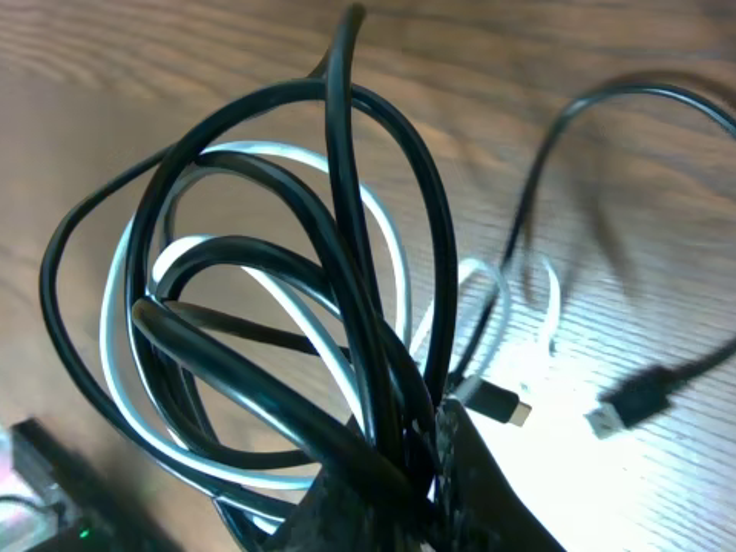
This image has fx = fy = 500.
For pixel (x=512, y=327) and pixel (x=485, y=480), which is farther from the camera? pixel (x=512, y=327)
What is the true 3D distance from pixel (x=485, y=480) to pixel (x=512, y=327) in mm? 175
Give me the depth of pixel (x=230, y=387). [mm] 75
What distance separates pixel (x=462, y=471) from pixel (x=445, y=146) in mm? 194
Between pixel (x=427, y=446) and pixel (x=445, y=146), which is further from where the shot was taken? pixel (x=445, y=146)
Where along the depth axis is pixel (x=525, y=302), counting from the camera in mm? 225
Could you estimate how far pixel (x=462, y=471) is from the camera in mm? 65
